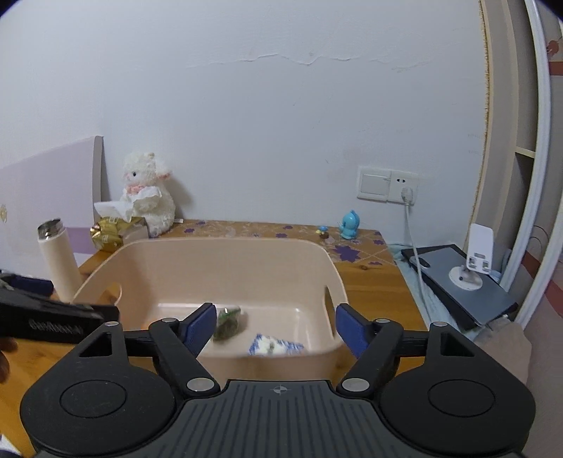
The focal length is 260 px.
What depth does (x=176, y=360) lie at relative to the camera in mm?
67

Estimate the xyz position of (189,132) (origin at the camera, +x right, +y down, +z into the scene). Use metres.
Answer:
(-0.251, -0.313, 0.639)

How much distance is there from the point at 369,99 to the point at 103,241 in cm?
75.5

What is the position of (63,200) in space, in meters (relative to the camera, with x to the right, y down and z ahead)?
(-0.760, -0.162, 0.669)

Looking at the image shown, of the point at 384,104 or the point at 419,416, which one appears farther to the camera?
the point at 384,104

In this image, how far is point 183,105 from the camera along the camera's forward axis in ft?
1.982

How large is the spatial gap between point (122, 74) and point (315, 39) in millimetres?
566

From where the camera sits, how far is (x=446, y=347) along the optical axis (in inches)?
3.00

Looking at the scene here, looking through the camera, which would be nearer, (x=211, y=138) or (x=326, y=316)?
(x=326, y=316)

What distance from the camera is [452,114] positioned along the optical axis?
0.543m

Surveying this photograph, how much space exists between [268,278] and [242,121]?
44.5 centimetres

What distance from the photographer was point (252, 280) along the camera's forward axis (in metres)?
0.387

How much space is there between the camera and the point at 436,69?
0.493 metres

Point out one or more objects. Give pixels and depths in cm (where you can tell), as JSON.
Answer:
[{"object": "blue-white patterned box", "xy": [276, 347]}, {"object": "beige plastic basket", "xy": [225, 254], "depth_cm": 37.1}, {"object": "white stand", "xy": [465, 278], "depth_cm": 53.4}, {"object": "green seed packet", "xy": [229, 322], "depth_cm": 33.7}]

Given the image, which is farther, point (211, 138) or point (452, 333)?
point (211, 138)

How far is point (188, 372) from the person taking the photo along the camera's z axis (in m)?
0.062

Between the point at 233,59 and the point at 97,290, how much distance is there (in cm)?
60.9

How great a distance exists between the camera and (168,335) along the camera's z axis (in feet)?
0.268
